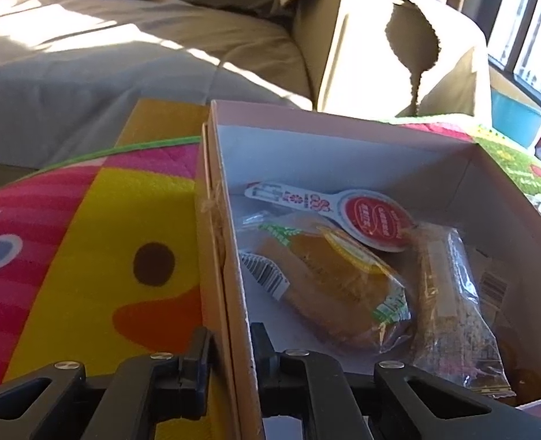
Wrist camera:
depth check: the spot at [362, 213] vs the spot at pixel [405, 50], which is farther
The spot at pixel [405, 50] is further.

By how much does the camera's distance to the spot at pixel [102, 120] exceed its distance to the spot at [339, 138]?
Roughly 39.2 centimetres.

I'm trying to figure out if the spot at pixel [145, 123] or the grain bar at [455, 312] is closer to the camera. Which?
That would be the grain bar at [455, 312].

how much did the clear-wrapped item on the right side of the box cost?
can't tell from the photo

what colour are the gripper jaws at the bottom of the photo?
black

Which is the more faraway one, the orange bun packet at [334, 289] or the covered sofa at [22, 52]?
The covered sofa is further.

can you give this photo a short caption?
gripper at the edge of an open box of wrapped items

